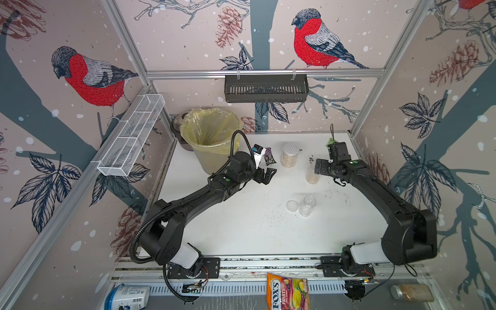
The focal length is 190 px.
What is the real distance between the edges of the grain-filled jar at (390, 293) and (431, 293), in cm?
12.9
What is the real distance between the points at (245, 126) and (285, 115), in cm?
26.4
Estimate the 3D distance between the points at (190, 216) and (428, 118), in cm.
87.5
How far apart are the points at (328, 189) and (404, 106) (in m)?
0.502
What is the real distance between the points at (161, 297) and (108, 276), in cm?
22.4
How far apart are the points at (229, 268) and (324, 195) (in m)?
0.555
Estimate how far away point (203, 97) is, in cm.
108.9
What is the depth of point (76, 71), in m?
0.611
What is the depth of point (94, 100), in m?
0.679
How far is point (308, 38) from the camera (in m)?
0.859
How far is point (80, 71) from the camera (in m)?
0.627
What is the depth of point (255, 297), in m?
0.690
